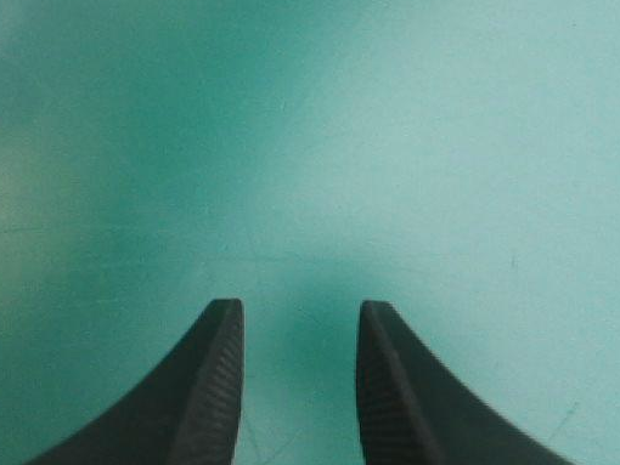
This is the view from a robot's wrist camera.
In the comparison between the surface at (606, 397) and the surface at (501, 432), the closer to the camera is the surface at (501, 432).
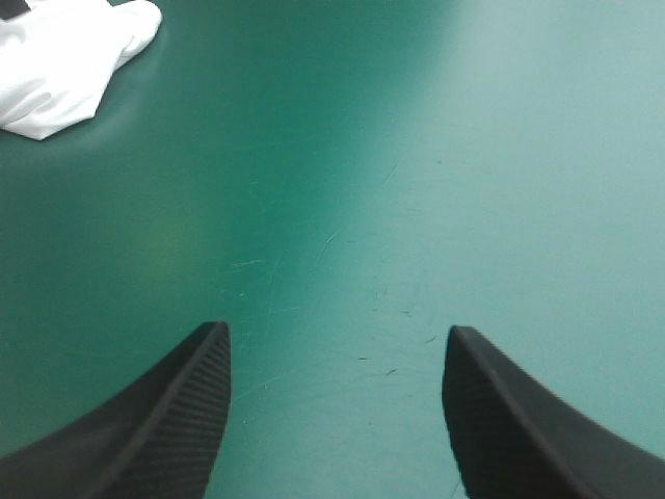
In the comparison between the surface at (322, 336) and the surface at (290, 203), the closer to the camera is the surface at (322, 336).
